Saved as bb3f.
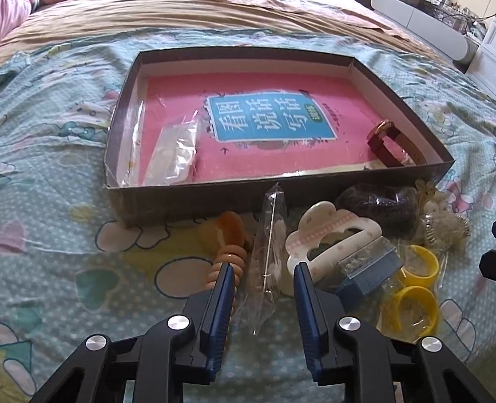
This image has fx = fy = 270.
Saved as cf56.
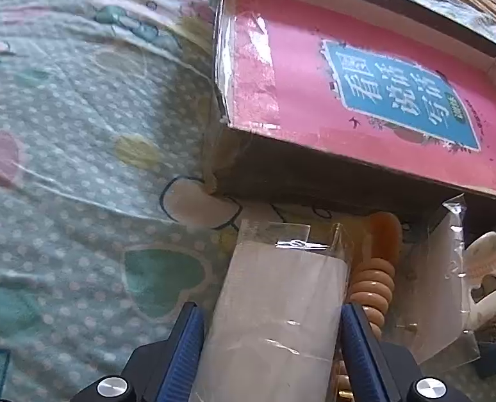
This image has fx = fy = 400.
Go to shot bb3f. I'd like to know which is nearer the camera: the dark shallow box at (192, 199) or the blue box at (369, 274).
the blue box
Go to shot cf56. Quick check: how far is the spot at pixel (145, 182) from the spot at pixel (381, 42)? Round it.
25 cm
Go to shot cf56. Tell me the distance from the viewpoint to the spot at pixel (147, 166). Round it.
17 cm
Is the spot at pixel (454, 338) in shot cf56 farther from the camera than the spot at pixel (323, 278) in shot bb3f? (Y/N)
N
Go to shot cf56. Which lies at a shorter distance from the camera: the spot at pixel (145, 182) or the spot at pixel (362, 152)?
the spot at pixel (145, 182)
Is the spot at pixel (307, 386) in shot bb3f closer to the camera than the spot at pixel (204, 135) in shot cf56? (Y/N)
Y
